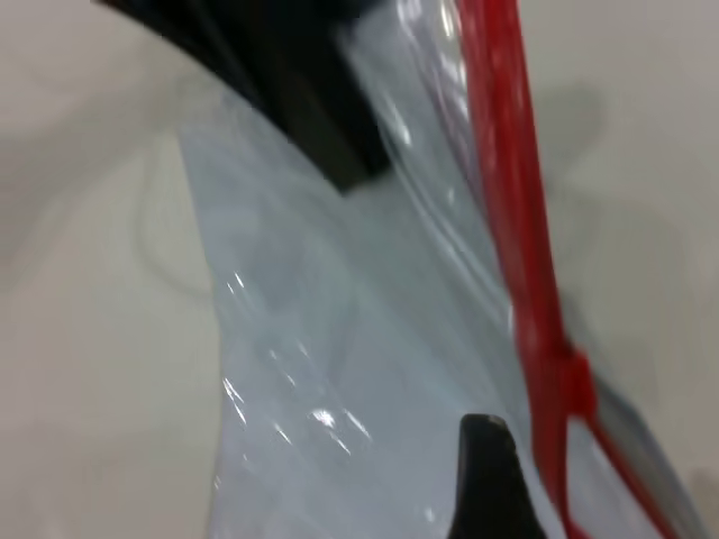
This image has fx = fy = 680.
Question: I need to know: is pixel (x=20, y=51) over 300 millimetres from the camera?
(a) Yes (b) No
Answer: (a) Yes

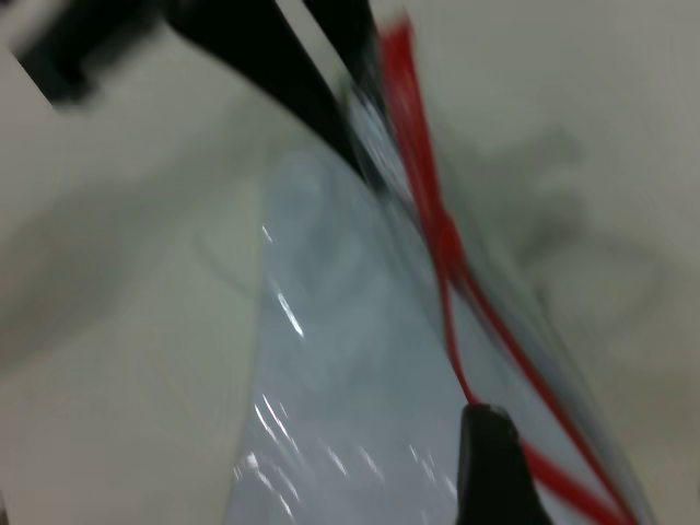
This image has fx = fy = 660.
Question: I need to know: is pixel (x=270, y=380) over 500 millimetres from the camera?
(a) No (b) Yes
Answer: (a) No

